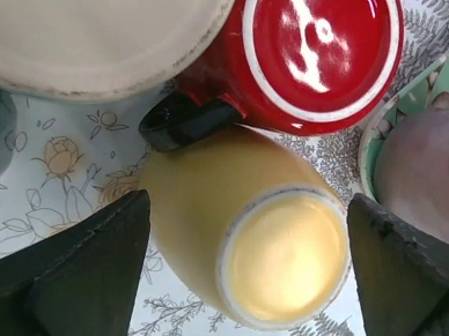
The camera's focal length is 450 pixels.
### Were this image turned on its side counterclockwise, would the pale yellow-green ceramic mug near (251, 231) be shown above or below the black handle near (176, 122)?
above

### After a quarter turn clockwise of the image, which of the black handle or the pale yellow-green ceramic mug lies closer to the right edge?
the black handle

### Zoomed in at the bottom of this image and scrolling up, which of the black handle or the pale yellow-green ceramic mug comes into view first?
the pale yellow-green ceramic mug

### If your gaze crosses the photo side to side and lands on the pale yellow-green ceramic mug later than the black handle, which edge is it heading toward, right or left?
right

